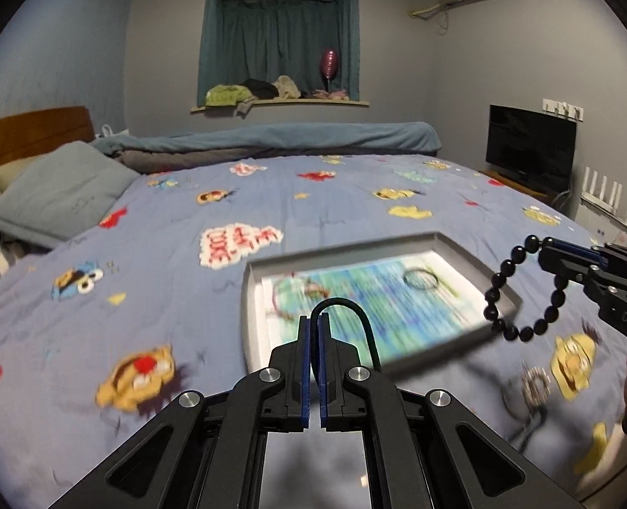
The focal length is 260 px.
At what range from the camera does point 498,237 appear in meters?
0.43

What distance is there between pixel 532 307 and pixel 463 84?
92.03 inches

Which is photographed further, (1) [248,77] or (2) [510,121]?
(1) [248,77]

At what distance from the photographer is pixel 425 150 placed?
4.082 feet

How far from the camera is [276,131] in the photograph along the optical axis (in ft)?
3.74

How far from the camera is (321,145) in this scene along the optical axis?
1.17 m

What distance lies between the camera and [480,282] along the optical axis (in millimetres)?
296

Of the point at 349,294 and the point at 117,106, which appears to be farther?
the point at 117,106

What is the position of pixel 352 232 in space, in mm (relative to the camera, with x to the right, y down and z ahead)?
(70, -40, 467)

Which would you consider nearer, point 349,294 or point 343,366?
point 343,366

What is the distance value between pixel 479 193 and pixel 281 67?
102.64 inches

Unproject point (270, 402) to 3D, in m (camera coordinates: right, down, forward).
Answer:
(-0.013, 0.043, 0.066)

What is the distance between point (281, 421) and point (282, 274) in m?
0.29

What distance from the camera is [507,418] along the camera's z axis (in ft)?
0.50

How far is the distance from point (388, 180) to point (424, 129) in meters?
0.73

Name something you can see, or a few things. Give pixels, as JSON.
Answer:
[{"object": "dark ring bracelet", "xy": [420, 278]}, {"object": "thin black cord bracelet", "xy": [360, 317]}, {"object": "TV", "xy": [531, 148]}, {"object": "black bead bracelet", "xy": [503, 293]}, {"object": "grey pillow", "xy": [58, 191]}, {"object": "pink bracelet", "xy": [280, 295]}]

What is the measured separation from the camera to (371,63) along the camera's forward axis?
195.3 cm

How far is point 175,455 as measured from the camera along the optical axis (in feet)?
0.13
